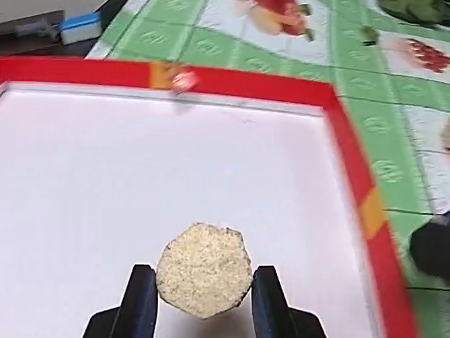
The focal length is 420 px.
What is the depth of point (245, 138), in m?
0.28
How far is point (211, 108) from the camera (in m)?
0.30
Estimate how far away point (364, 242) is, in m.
0.20
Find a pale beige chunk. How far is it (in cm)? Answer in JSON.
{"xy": [202, 272], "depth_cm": 11.5}
